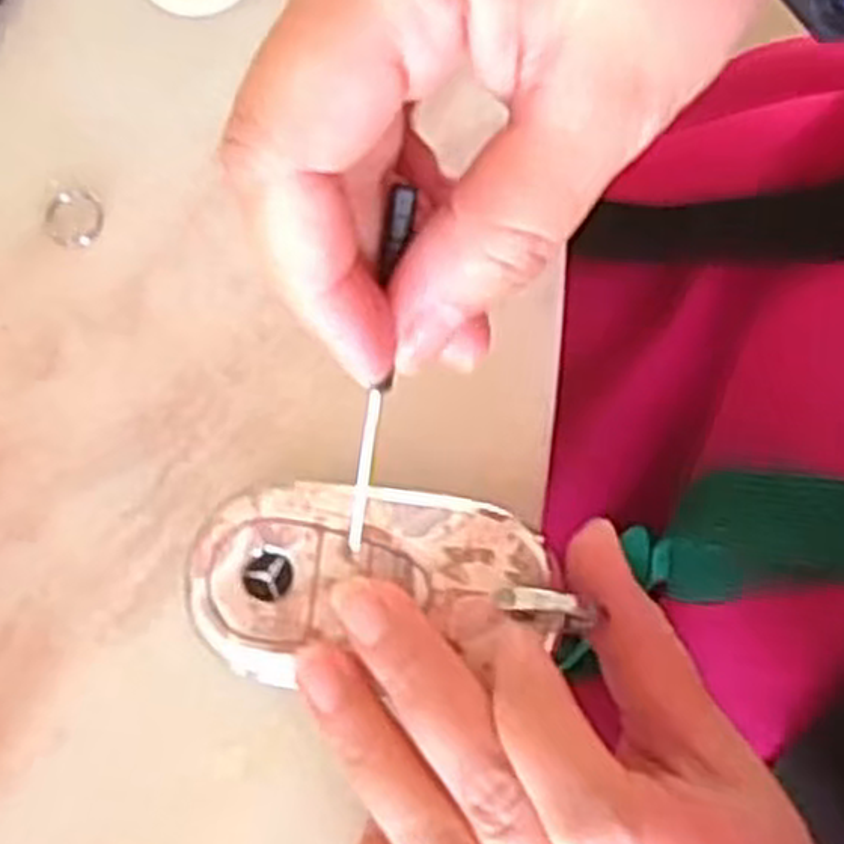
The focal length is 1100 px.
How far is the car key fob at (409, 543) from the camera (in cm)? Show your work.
Opposite edges: (185, 604), (543, 543)
Real span ≈ 8.1 cm
Span in the image = sqrt((543 - 185)^2 + (604 - 543)^2) = 363 px
Depth = focal length * real span / span in the image = 1100 * 8.1 / 363 = 24.5 cm
